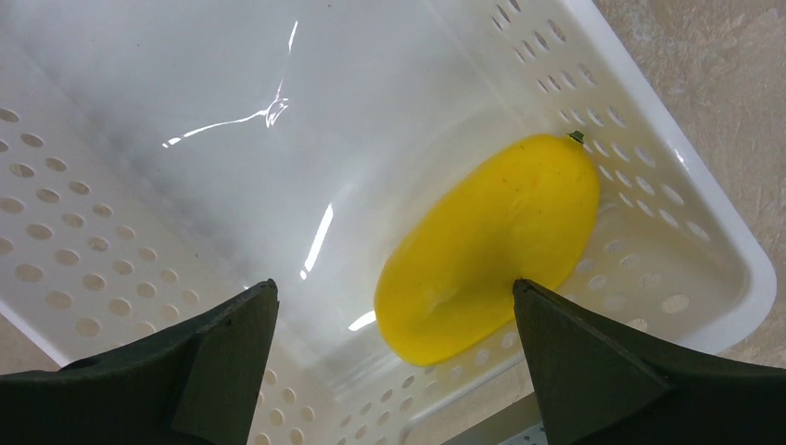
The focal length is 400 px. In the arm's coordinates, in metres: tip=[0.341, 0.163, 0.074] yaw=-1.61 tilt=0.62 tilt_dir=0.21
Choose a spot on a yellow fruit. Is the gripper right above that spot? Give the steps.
Yellow fruit: at (503, 232)
Going straight down, the gripper lands at: (401, 286)
Offset right in the picture ≈ 0.038 m
Offset up in the picture ≈ 0.025 m
Picture right, in the arm's axes = (cos(yaw), sin(yaw)) = (cos(-1.61), sin(-1.61)) = (-0.039, -0.999)
Picture up, in the arm's axes = (-sin(yaw), cos(yaw)) = (0.999, -0.039)
Move = offset right · picture right + offset up · picture up = 0.038 · (-0.039, -0.999) + 0.025 · (0.999, -0.039) = (0.023, -0.039) m
New position = tip + move = (0.341, 0.163) + (0.023, -0.039) = (0.364, 0.124) m
Length of the move = √(0.023² + (-0.039)²) = 0.045 m
Lined up (within 0.02 m)? 0.045 ≥ 0.02, so no
